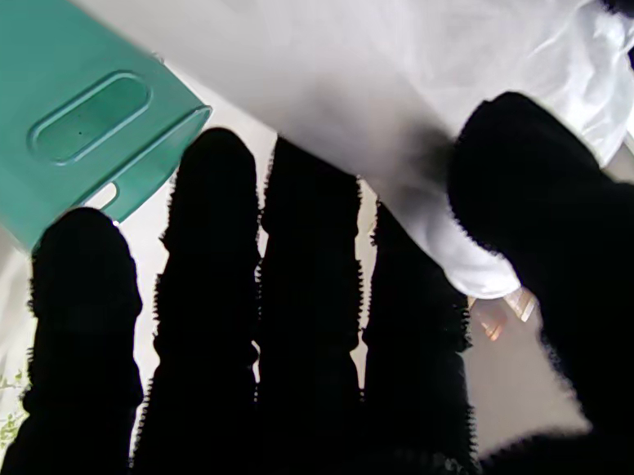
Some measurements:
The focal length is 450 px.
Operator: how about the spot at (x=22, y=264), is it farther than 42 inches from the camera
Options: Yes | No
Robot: No
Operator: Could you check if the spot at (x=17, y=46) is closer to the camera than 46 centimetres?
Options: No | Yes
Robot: Yes
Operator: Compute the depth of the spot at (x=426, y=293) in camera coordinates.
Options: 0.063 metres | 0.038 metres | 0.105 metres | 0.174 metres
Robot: 0.105 metres
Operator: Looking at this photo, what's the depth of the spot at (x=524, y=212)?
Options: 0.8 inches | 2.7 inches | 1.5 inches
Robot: 2.7 inches
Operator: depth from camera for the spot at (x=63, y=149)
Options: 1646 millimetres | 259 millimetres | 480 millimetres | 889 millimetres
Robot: 259 millimetres
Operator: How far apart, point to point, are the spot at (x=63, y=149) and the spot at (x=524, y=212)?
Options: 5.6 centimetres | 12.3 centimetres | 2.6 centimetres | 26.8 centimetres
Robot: 26.8 centimetres
